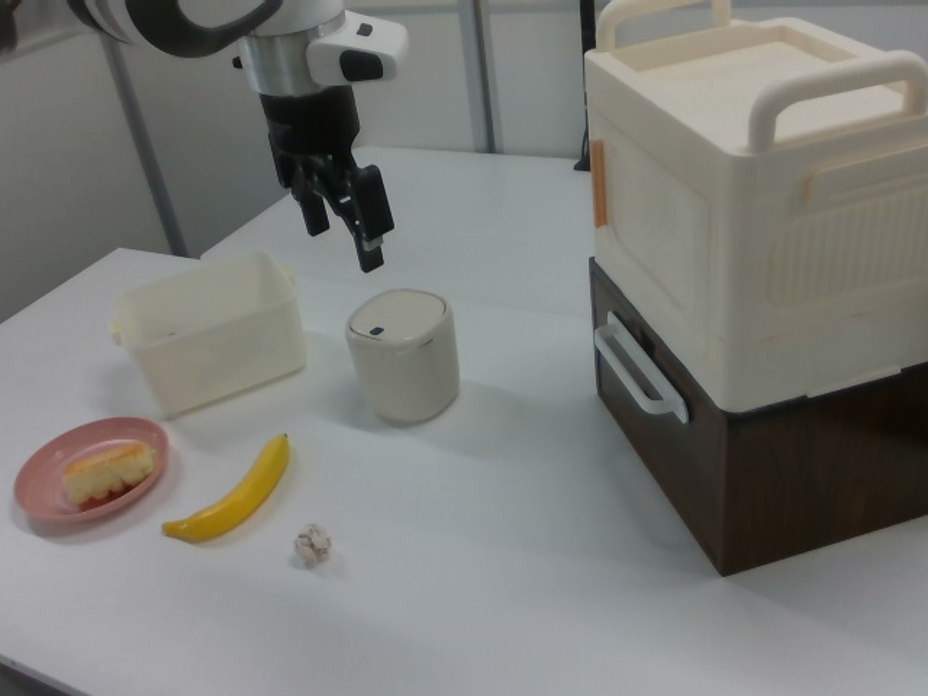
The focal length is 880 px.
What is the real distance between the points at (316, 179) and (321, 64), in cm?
10.7
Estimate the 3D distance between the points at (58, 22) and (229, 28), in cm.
14.3
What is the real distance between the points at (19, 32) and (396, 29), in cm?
27.1
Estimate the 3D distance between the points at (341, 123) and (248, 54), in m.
0.089
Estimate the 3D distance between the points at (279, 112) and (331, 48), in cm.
7.2
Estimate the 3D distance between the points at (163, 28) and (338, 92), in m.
0.162
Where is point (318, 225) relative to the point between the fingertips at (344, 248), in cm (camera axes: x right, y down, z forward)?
-2.8, -2.5, 2.3
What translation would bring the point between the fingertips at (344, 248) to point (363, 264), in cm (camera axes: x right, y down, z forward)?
2.2, 1.9, -4.2
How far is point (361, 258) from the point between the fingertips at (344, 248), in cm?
5.3
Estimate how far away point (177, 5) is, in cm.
56.5
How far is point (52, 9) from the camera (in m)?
0.628
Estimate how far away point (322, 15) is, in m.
0.656
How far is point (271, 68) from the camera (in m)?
0.668
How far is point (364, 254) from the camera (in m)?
0.774
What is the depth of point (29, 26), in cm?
62.0
